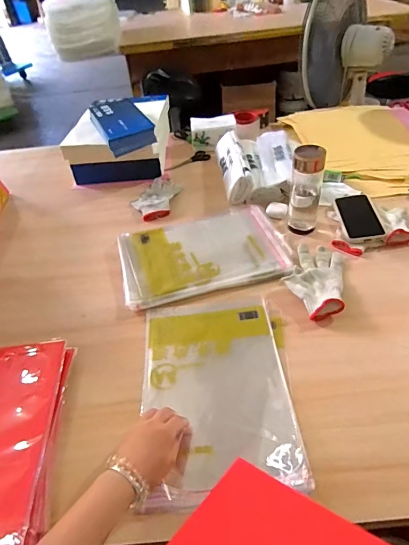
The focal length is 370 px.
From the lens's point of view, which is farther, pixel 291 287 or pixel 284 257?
pixel 284 257

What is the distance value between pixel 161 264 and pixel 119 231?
0.598 ft

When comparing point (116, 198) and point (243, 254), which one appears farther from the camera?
point (116, 198)

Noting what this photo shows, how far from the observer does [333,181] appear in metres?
0.95

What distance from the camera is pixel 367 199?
0.88 meters

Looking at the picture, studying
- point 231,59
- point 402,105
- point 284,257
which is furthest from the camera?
point 231,59

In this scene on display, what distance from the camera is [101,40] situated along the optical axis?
6.923 feet

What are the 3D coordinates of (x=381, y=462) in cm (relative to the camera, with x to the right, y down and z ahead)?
(24.3, 26.2, 50.6)

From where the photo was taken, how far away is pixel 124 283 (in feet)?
2.44

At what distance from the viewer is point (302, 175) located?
0.77 meters

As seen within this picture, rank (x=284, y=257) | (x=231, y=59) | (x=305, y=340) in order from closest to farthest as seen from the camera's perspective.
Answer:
(x=305, y=340) → (x=284, y=257) → (x=231, y=59)

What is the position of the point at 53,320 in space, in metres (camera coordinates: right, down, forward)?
(-0.299, 0.094, 0.728)

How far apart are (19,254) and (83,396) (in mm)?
434

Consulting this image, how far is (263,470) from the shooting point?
0.47 metres

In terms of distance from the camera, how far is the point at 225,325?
66.8 cm

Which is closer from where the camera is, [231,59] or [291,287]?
[291,287]

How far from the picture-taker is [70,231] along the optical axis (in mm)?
907

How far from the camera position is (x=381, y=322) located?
25.20 inches

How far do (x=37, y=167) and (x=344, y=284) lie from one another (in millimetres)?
987

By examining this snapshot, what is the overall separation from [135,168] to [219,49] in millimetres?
1646

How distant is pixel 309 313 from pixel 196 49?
202.4 centimetres

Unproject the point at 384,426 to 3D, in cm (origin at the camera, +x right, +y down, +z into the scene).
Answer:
(25.9, 22.2, 53.0)

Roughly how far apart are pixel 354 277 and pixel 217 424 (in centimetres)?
38.8
